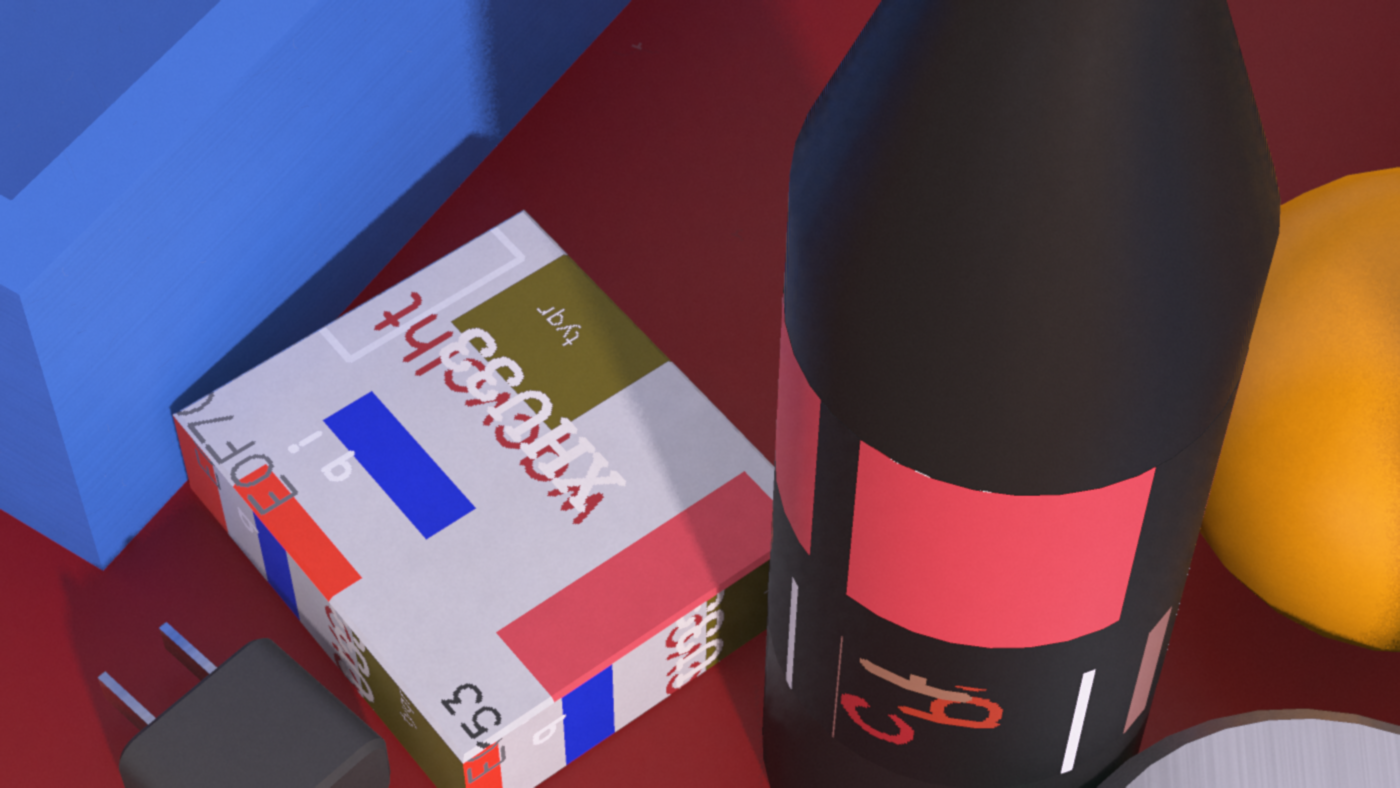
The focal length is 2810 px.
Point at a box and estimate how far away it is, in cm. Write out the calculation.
Position in the image: (493, 508)
Opposite edges: (347, 313), (664, 698)
Size in the image = sqrt((664 - 347)^2 + (698 - 313)^2) = 499 px
Real size ≈ 8.6 cm
Distance = focal length * real size / size in the image = 2810 * 8.6 / 499 = 48.4 cm
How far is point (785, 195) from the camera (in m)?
0.524
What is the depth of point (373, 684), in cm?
44.8
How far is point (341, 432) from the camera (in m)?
0.463
